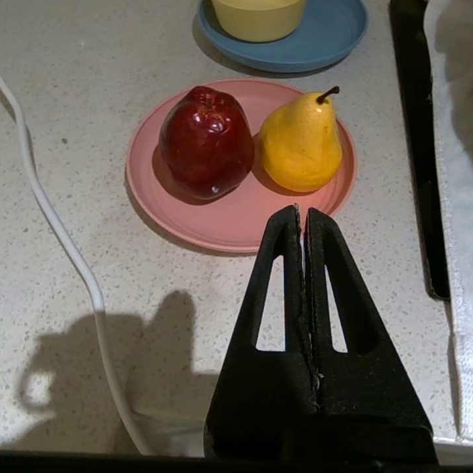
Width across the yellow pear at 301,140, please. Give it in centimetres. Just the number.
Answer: 6.5
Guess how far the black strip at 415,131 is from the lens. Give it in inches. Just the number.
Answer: 17.2
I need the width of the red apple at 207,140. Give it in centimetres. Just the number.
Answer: 7.1
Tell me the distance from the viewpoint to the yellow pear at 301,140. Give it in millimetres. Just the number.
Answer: 331
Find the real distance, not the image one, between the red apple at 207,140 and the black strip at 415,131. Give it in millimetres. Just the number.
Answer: 238
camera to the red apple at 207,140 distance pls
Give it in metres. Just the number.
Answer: 0.311
